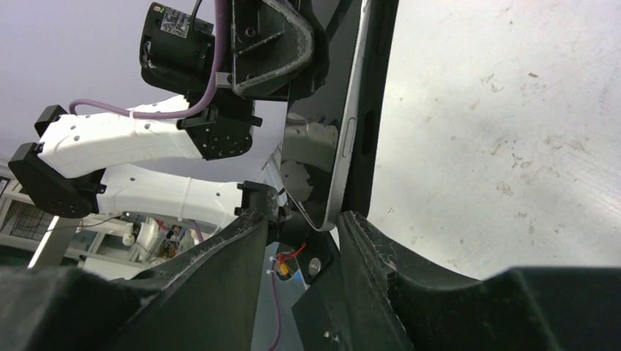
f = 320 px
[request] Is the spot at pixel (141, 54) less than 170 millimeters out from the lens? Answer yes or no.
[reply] No.
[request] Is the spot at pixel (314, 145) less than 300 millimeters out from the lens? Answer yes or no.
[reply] Yes.
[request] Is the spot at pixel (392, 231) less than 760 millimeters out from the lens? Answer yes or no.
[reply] Yes.
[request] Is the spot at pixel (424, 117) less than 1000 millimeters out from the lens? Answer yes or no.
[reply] Yes.
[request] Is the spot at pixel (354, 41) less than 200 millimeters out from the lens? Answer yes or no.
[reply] Yes.
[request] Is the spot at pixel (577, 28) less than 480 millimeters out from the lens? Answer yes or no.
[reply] Yes.
